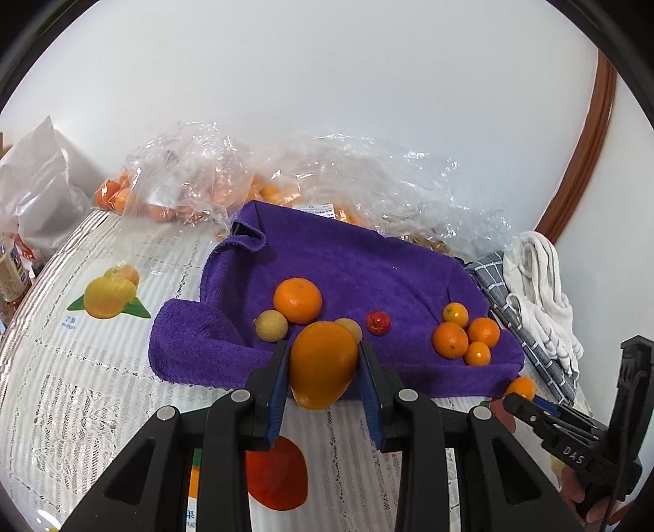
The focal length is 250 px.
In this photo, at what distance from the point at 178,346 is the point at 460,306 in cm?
28.6

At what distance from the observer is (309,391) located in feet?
0.34

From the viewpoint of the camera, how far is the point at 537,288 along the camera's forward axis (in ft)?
1.05

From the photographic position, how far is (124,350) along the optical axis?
13.6 centimetres

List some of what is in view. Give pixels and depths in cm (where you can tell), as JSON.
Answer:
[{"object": "clear plastic bags", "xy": [184, 180]}, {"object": "purple towel", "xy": [351, 266], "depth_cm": 30.5}]

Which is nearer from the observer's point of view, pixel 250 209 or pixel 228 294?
pixel 228 294

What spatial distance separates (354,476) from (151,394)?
145mm

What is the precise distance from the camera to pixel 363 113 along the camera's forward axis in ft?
1.06

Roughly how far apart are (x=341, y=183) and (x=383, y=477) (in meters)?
0.35

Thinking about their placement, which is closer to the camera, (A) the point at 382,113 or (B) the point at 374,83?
(B) the point at 374,83

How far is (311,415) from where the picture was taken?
0.518 feet

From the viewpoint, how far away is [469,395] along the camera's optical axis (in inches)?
8.25

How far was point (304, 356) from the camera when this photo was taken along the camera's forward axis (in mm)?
105

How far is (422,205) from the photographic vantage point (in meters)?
0.37

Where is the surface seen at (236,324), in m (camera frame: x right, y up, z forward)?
(-0.064, -0.030, 0.175)

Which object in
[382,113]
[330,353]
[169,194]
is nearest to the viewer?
[330,353]

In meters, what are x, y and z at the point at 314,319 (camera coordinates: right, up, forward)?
(-0.009, -0.031, 0.218)

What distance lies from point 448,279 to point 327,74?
0.35 meters
